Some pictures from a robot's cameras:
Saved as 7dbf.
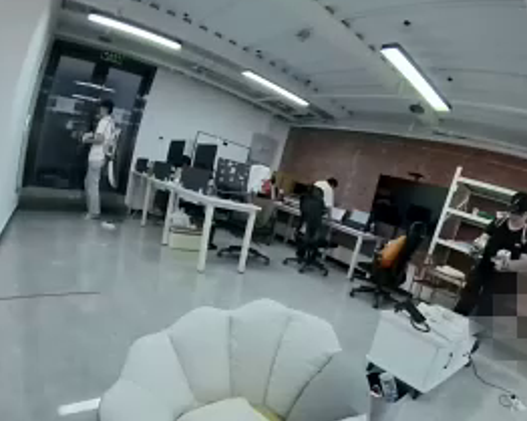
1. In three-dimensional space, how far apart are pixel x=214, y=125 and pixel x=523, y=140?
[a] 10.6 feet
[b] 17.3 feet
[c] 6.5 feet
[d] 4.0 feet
b
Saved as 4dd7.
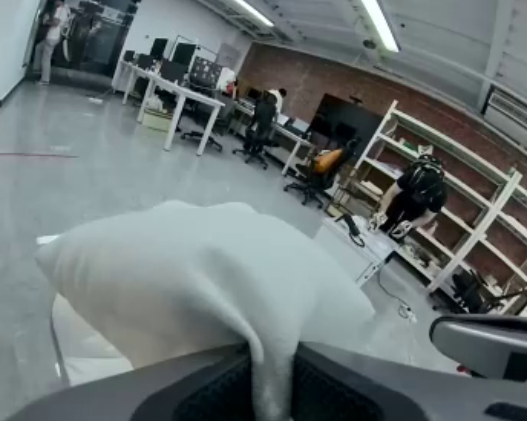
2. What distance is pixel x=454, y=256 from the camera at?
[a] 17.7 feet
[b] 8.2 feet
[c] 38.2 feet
b
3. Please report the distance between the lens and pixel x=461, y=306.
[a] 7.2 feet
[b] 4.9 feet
a
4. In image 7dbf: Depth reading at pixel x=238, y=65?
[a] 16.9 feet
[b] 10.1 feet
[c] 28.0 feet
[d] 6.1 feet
a
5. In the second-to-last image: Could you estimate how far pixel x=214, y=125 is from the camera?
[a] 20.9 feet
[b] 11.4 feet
a
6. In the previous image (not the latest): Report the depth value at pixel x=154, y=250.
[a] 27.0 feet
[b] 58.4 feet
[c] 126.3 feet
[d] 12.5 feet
d
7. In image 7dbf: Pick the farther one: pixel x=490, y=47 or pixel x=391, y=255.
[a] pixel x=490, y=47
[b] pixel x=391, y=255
b
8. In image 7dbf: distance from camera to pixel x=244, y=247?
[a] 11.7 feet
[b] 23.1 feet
a
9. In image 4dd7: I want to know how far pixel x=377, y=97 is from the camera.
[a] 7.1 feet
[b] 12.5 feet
b
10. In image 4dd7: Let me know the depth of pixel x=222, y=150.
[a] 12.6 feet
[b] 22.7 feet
a
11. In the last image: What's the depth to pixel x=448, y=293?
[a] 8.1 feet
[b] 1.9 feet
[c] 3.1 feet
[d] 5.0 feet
a
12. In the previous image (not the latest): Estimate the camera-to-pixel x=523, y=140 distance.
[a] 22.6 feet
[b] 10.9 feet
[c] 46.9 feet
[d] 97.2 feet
b
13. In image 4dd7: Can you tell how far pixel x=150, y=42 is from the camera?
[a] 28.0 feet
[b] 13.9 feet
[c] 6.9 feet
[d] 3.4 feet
b
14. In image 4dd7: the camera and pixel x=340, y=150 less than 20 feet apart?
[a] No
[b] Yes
b
